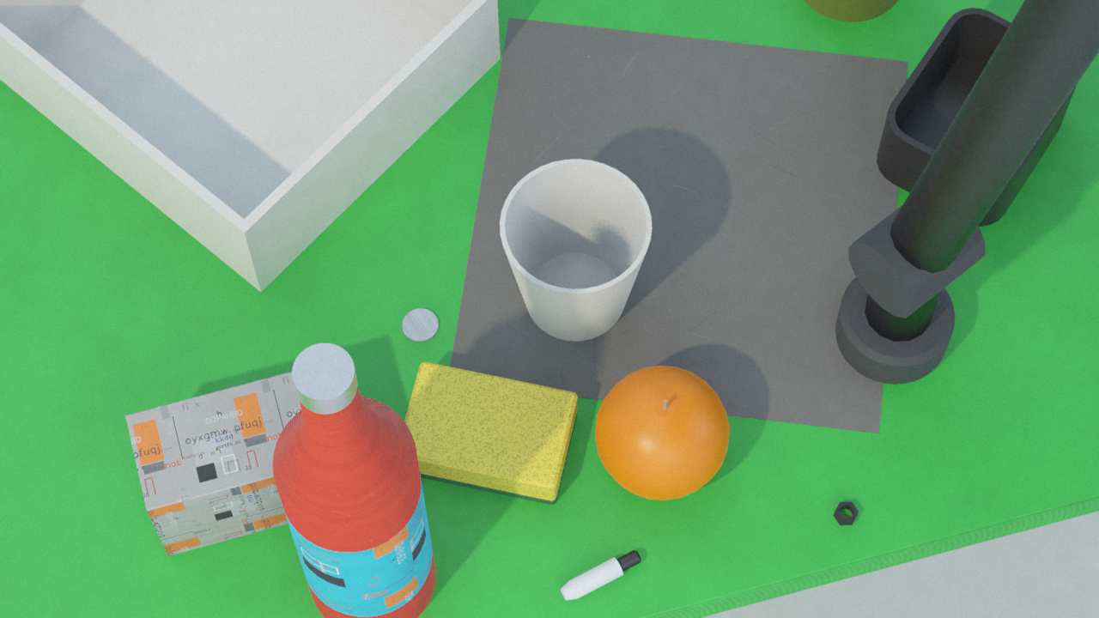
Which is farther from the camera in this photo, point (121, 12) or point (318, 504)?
point (121, 12)

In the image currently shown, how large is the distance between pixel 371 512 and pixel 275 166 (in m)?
0.376

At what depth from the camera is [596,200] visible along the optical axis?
54.55 inches

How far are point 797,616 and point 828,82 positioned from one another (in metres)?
0.904

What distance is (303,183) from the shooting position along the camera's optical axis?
1380 millimetres

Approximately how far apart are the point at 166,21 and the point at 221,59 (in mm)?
50

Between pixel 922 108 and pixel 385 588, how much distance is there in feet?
1.632

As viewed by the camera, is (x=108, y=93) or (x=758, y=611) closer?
(x=108, y=93)

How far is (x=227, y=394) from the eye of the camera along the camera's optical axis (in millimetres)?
1314

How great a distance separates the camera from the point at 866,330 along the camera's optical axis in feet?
4.515

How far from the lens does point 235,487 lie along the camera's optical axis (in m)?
1.290

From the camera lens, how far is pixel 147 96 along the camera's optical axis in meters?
1.491

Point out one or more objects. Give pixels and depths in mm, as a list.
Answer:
- bottle [353,495]: 1148 mm
- plug [599,575]: 1334 mm

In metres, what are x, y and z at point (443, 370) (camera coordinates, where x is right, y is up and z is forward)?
(-0.065, -0.038, 1.372)

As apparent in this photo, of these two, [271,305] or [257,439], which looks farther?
[271,305]

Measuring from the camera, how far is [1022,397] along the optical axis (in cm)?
139.5

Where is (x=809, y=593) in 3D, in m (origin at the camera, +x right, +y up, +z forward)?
(0.264, -0.289, 2.279)

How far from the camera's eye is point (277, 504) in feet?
4.363
